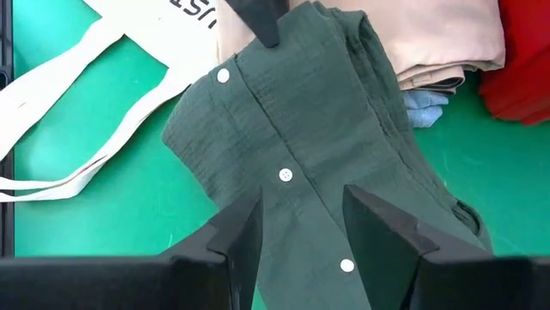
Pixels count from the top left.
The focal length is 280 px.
What's the camera's distance to the button placket at 285,176?
A) 0.25 meters B) 0.12 meters
A) 0.25 meters
Where along the depth axis is the spot at 328,181, counting from the camera?
A) 0.25 meters B) 0.50 meters C) 0.13 meters
A) 0.25 meters
the depth at the spot at 333,210?
A) 0.17 meters B) 0.11 meters C) 0.25 meters
C) 0.25 meters
How far is the spot at 269,149 from me, looking through this camera?
A) 0.24 meters B) 0.43 meters
A) 0.24 meters
